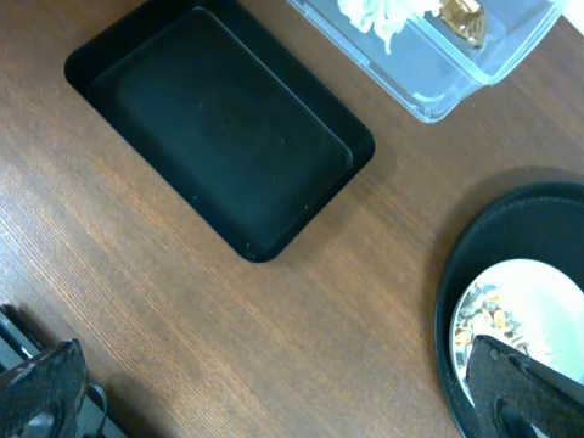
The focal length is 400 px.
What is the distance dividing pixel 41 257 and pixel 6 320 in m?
0.060

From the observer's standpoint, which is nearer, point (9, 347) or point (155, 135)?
point (9, 347)

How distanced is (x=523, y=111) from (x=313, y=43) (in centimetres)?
28.2

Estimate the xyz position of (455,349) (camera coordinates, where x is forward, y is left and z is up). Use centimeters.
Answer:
(40.6, -16.7, -13.4)

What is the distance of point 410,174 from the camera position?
0.455 meters

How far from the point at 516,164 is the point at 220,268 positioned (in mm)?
377

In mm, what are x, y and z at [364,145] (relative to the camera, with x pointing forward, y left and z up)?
(430, -78, 80)

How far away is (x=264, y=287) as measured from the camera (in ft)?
1.290

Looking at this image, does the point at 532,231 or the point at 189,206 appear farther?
the point at 532,231

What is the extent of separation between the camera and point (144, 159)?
39.1 cm

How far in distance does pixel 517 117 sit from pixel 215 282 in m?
0.424

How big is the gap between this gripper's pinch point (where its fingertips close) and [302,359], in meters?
0.311

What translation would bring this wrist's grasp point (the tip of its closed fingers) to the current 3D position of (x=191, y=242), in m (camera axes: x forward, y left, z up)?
(0.291, 0.095, 0.011)

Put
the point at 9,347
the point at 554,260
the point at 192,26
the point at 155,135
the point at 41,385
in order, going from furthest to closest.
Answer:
the point at 554,260 > the point at 192,26 > the point at 155,135 > the point at 9,347 > the point at 41,385

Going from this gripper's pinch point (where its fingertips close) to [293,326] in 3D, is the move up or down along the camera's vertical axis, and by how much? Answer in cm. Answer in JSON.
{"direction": "down", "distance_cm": 7.3}

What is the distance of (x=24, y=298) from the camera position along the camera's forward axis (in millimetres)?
345

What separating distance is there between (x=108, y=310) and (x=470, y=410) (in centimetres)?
37.0

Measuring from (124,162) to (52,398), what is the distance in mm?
342

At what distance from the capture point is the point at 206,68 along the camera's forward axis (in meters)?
0.425

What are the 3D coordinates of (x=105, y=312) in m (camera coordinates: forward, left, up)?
(0.357, 0.172, -0.086)

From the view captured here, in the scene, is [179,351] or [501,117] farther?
[501,117]

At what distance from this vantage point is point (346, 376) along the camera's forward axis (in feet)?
1.291

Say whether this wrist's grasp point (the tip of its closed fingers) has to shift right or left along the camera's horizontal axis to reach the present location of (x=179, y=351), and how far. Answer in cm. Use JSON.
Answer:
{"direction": "left", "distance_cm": 10.1}

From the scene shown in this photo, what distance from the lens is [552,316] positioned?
0.445 m

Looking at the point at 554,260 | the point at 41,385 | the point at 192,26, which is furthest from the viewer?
the point at 554,260

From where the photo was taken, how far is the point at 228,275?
0.388 m

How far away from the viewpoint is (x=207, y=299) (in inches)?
14.92
